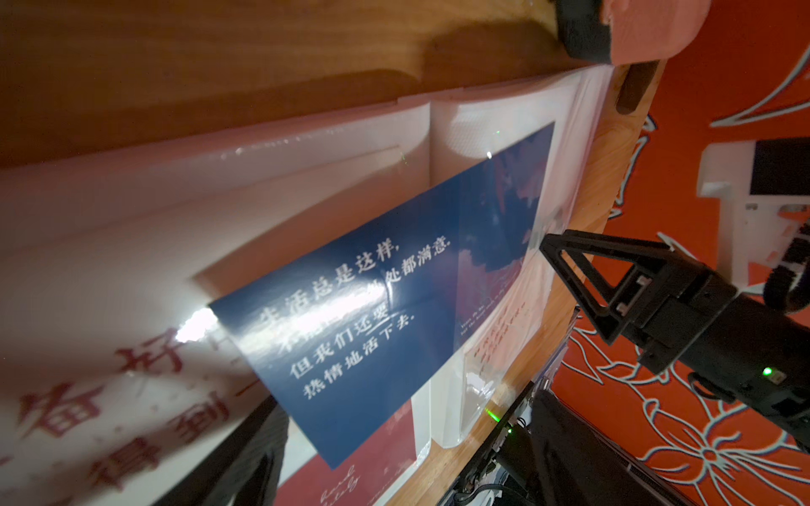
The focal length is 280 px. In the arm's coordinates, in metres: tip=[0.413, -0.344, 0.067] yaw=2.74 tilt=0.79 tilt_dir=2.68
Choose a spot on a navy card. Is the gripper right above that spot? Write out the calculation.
Navy card: at (371, 306)
Going straight down, the gripper lands at: (366, 361)
Error right in the picture ~ 0.005 m
Error up in the picture ~ 0.023 m
Picture right, in the arm's axes = (cos(yaw), sin(yaw)) = (cos(2.74), sin(2.74)) = (-0.920, 0.391)
Picture up, in the arm's axes = (-sin(yaw), cos(yaw)) = (-0.391, -0.920)
Move = error right * picture right + error up * picture up = 0.005 * (-0.920, 0.391) + 0.023 * (-0.391, -0.920) = (-0.014, -0.019) m
Target = tip + move = (0.413, -0.344) + (-0.014, -0.019) = (0.399, -0.363) m
Length of the move = sqrt((-0.014)**2 + (-0.019)**2) = 0.024 m
Lined up (within 0.02 m)? 0.024 >= 0.02, so no
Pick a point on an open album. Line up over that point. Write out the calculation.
Open album: at (130, 219)
Going straight down, the gripper lands at: (366, 361)
Error right in the picture ~ -0.044 m
Error up in the picture ~ 0.067 m
Picture right, in the arm's axes = (cos(yaw), sin(yaw)) = (cos(2.74), sin(2.74)) = (-0.920, 0.391)
Picture up, in the arm's axes = (-sin(yaw), cos(yaw)) = (-0.391, -0.920)
Move = error right * picture right + error up * picture up = -0.044 * (-0.920, 0.391) + 0.067 * (-0.391, -0.920) = (0.014, -0.079) m
Target = tip + move = (0.413, -0.344) + (0.014, -0.079) = (0.427, -0.423) m
Length of the move = sqrt(0.014**2 + (-0.079)**2) = 0.080 m
Already lined up (within 0.02 m)? 0.080 >= 0.02, so no
